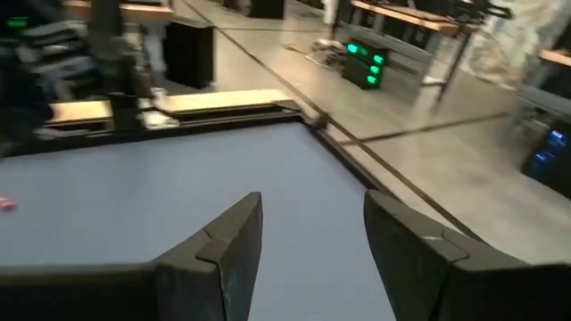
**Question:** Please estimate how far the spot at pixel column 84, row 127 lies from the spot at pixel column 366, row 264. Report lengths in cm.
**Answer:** Around 53.0 centimeters

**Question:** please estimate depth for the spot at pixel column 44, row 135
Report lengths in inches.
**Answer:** Around 18.6 inches

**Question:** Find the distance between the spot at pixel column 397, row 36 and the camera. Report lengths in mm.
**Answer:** Around 3304 millimeters

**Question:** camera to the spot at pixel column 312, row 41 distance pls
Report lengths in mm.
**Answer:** Around 4782 millimeters

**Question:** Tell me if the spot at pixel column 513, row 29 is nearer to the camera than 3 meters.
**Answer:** No

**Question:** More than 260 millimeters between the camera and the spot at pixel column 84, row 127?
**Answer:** Yes

